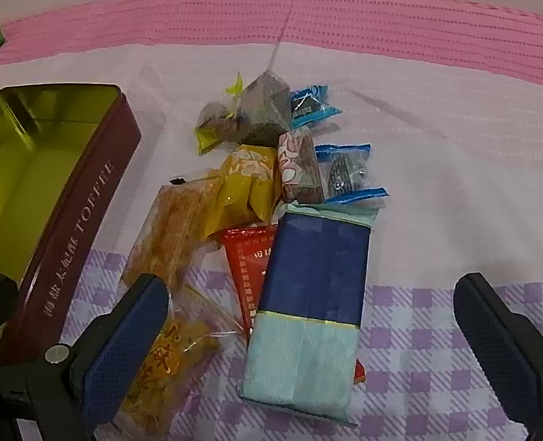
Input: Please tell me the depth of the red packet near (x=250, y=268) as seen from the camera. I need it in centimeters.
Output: 21.1 centimetres
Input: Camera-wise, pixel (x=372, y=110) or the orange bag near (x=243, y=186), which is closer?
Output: the orange bag near (x=243, y=186)
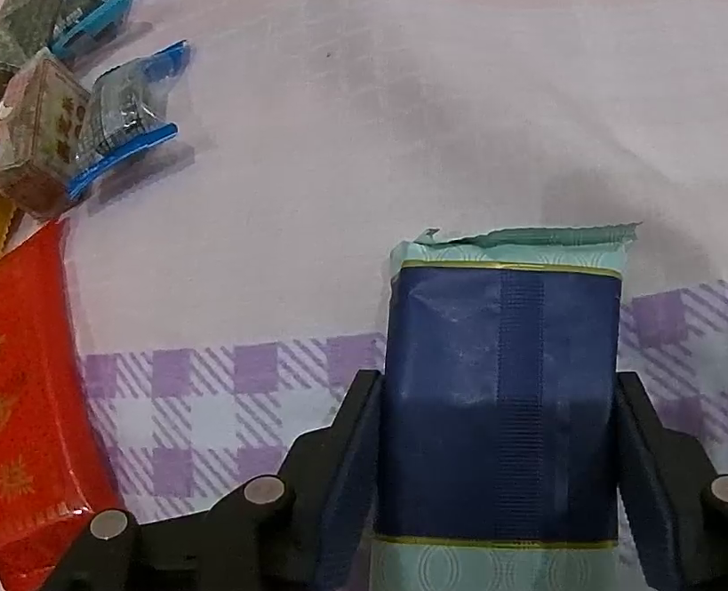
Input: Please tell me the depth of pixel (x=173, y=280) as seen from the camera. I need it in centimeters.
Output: 15.2 centimetres
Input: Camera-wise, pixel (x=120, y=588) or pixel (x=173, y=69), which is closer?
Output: pixel (x=120, y=588)
